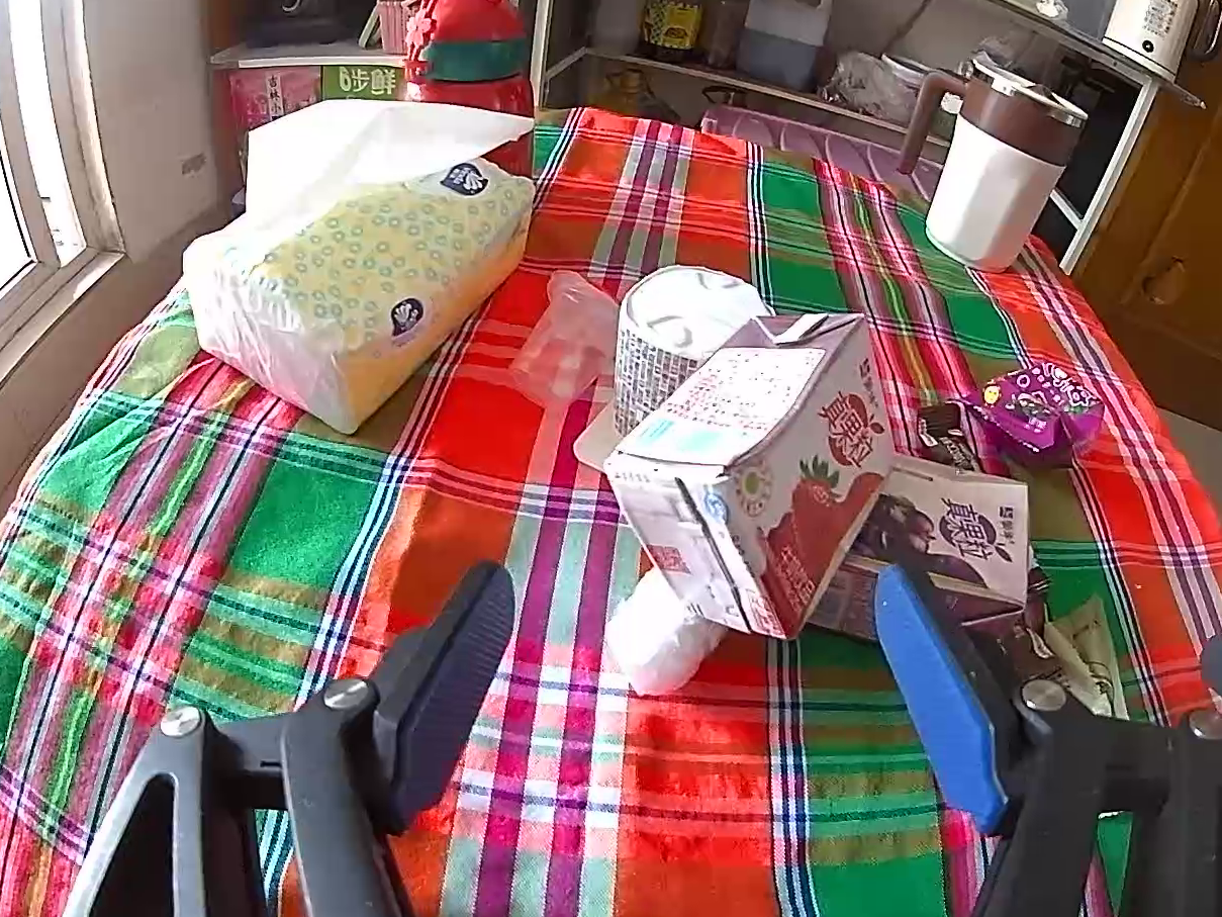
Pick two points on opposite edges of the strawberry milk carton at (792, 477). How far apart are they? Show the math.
Actual span ≈ 5.9 cm
Edges: (695, 372), (852, 543)
Span in the image = √((852 - 695)² + (543 - 372)²) = 232 px
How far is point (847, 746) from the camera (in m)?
0.159
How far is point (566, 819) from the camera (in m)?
0.131
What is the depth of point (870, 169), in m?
1.033
